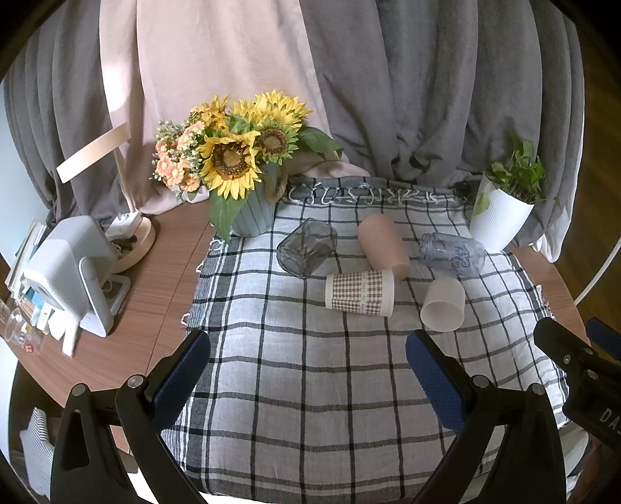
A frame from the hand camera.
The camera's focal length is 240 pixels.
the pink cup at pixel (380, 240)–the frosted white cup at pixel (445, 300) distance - 0.14 meters
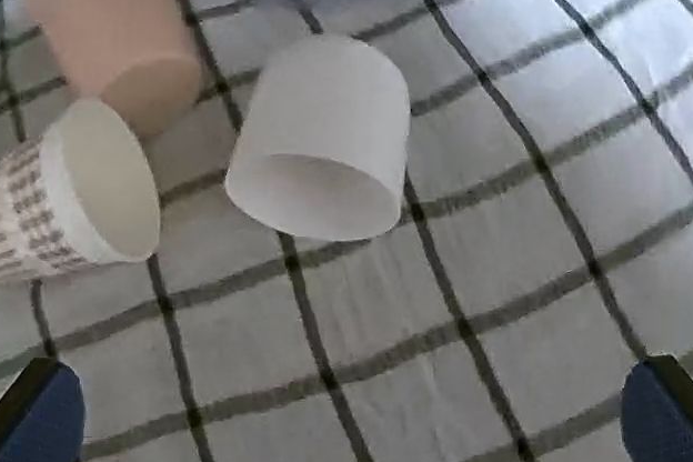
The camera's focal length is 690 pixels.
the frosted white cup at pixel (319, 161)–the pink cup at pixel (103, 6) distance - 0.14 meters
